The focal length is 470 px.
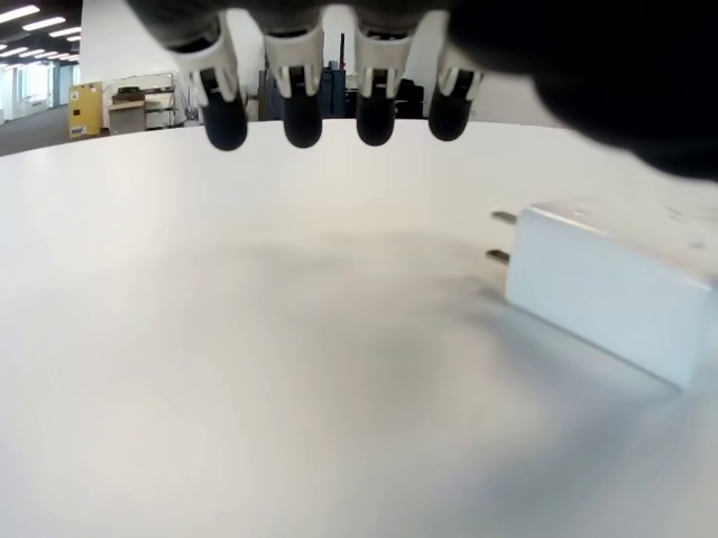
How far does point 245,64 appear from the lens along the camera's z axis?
20.714 ft

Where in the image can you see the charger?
[613,293]

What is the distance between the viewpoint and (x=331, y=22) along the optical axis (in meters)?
6.241
